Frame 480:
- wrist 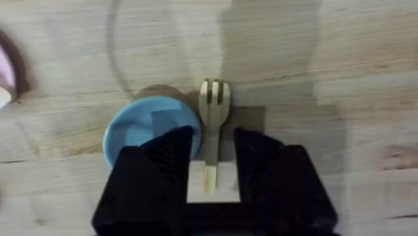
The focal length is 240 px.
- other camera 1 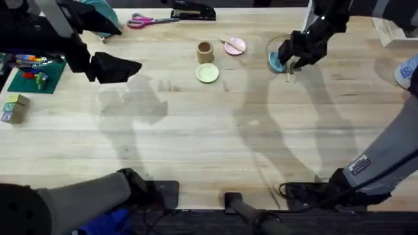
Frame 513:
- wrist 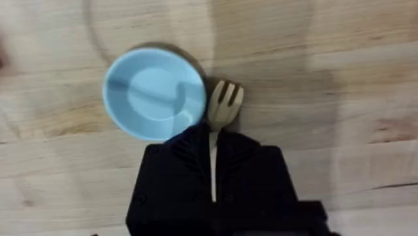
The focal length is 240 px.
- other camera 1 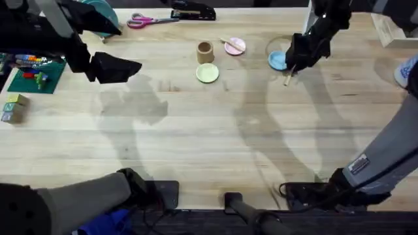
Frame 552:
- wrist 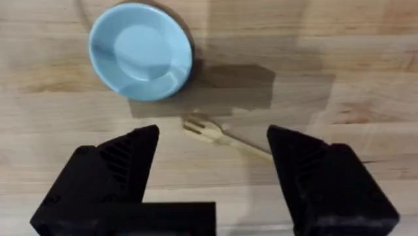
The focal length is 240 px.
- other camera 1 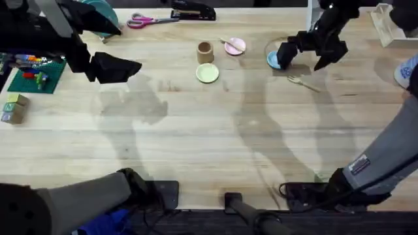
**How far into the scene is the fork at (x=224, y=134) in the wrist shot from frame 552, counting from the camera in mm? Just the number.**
247

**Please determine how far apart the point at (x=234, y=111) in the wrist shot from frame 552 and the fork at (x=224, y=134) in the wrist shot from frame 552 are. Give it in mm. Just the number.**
29

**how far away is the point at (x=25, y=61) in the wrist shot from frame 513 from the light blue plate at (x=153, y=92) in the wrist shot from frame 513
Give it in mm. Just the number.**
101

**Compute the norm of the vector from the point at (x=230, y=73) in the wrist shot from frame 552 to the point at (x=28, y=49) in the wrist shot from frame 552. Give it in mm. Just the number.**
163

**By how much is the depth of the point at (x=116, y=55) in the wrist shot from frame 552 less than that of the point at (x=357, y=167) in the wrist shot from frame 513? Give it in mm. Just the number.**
44

